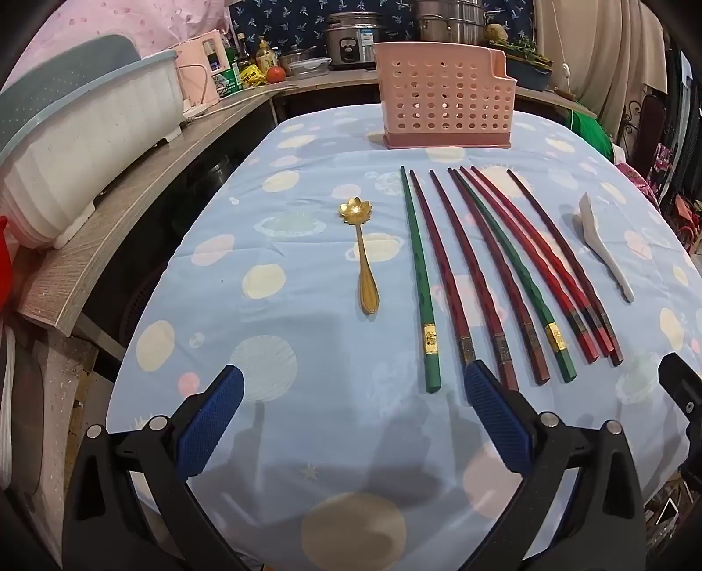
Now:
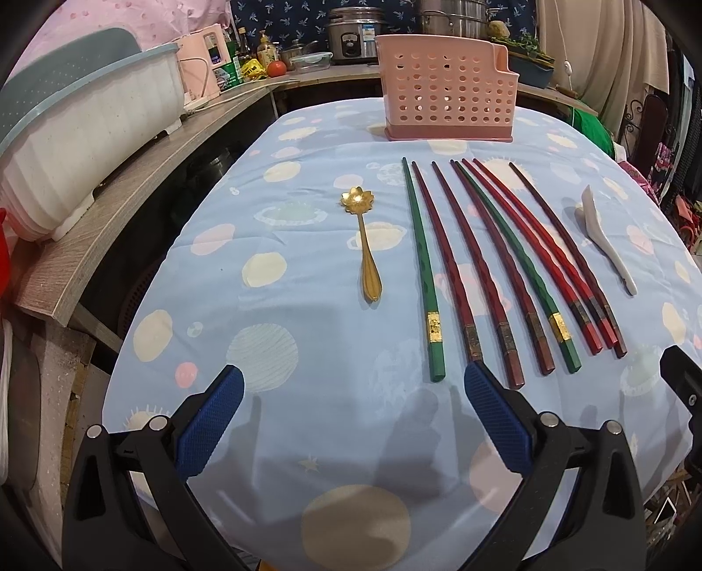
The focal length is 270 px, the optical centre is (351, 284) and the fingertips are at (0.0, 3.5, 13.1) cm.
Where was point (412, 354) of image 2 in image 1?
[408, 366]
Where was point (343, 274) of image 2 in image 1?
[342, 285]
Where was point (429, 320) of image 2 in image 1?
[426, 332]
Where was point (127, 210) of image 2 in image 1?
[128, 220]
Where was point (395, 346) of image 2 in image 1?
[392, 358]
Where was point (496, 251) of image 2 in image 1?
[493, 261]
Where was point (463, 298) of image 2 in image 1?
[459, 310]
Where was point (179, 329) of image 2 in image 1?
[181, 339]
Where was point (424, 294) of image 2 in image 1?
[421, 306]
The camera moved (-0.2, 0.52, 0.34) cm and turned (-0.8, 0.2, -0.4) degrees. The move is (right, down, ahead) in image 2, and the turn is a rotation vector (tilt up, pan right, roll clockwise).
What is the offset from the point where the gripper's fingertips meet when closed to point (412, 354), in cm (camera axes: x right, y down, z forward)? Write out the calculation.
Same point in image 1: (408, 366)
Lens distortion: small
Without the rotation = (408, 366) rotated by (0.8, -0.2, 0.4) degrees = (406, 362)
Disparity in y = 362 − 354 = 8 px, too small to triangulate
Depth ≈ 14.2 cm
Right of the camera = (x − centre x) × depth / focal length = (412 − 351) × 14.2 / 270 = 3.2 cm
Down from the camera = (y − centre y) × depth / focal length = (354 − 284) × 14.2 / 270 = 3.7 cm
Offset = (right, down, depth) − fingertips = (3.2, 3.7, 14.2) − (0.0, 3.5, 13.1) = (3.2, 0.2, 1.1) cm
Between the fingers? maybe
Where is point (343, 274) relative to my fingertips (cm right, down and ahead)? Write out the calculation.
Same point in image 1: (342, 285)
Lens distortion: small
Without the rotation = (342, 285) rotated by (0.8, -0.2, 0.4) degrees = (341, 281)
Disparity in y = 281 − 274 = 7 px, too small to triangulate
Depth ≈ 18.3 cm
Right of the camera = (x − centre x) × depth / focal length = (343 − 351) × 18.3 / 270 = -0.5 cm
Down from the camera = (y − centre y) × depth / focal length = (274 − 284) × 18.3 / 270 = -0.7 cm
Offset = (right, down, depth) − fingertips = (-0.5, -0.7, 18.3) − (0.0, 3.5, 13.1) = (-0.5, -4.2, 5.2) cm
Between the fingers? no
